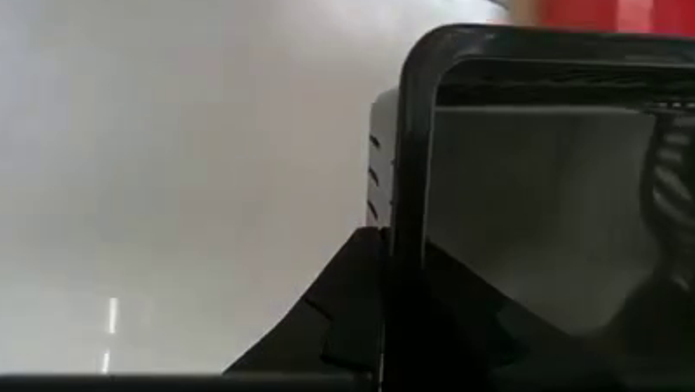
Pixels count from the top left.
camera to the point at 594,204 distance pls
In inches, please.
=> around 6.5 in
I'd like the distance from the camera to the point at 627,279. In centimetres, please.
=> around 17.2 cm
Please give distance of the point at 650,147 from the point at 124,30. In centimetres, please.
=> around 30.1 cm
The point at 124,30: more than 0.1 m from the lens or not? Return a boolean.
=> true
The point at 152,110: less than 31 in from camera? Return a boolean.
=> true
